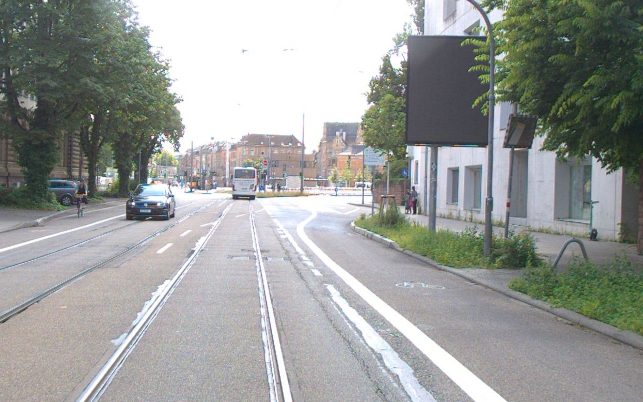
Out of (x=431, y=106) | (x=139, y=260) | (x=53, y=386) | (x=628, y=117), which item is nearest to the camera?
(x=53, y=386)

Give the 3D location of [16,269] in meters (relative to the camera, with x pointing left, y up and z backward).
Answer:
(5.24, -1.14, -14.04)

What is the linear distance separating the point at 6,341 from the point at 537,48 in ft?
43.2

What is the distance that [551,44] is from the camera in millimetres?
17240

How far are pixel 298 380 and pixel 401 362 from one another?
1154 millimetres

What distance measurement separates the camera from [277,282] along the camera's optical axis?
13492 millimetres

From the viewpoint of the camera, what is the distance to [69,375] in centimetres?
661

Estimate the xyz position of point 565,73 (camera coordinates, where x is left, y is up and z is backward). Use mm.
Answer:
(-5364, 2696, -18793)

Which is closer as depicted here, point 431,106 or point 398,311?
point 398,311

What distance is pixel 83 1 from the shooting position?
4158cm

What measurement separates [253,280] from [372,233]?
14.8 m

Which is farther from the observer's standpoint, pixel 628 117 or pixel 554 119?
pixel 554 119

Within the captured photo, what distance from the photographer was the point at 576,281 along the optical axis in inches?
507

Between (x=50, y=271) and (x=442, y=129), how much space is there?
46.2 feet

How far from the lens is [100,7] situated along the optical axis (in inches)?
1573

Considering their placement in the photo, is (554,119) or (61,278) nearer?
(61,278)

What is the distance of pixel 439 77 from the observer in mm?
24927

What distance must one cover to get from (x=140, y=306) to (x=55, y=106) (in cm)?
3450

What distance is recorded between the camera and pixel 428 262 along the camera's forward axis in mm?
19656

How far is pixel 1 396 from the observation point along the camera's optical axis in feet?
19.2

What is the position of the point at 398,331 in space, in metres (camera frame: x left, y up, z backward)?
(-0.84, -1.35, -9.16)

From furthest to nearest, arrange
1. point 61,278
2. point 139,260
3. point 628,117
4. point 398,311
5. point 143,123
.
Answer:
1. point 143,123
2. point 628,117
3. point 139,260
4. point 61,278
5. point 398,311

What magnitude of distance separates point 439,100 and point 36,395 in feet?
66.5
